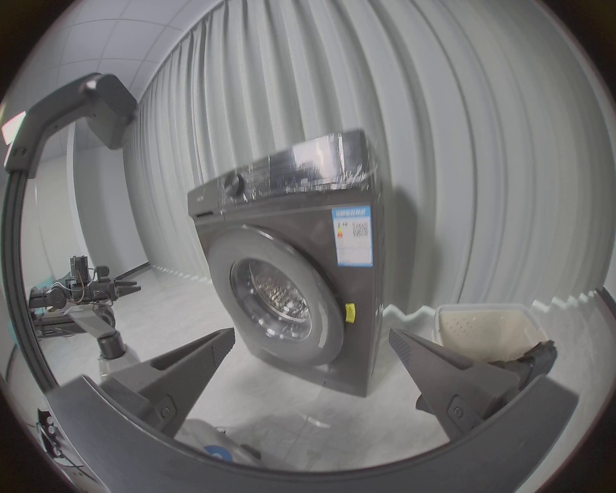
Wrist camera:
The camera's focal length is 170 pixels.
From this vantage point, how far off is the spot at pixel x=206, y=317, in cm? Around 111.9 cm.
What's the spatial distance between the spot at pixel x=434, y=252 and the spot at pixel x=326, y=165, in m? About 0.807 m, straight-line.
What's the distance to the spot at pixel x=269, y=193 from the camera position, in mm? Looks like 325 mm.
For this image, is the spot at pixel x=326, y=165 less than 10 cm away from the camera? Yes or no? no
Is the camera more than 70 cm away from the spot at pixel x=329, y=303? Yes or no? no
